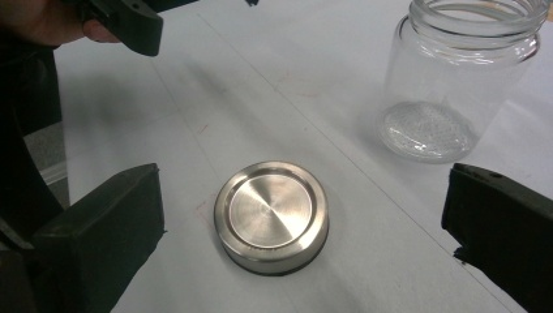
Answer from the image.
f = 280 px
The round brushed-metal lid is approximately 7 cm in width.
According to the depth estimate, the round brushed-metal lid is 17 cm from the camera.
